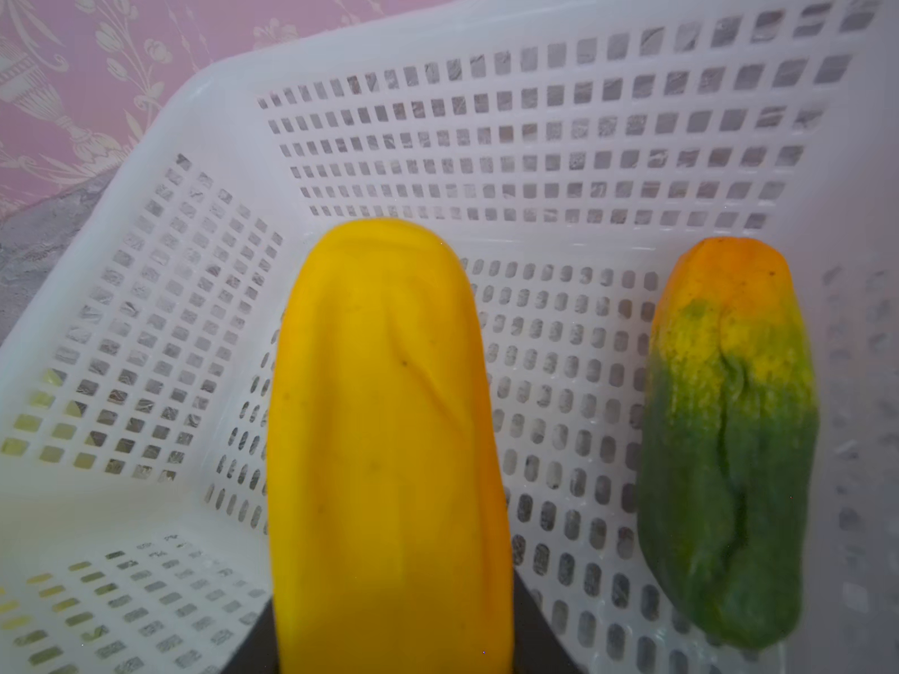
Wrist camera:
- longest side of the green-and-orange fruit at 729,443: 12.4 cm
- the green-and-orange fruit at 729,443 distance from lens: 11.3 cm
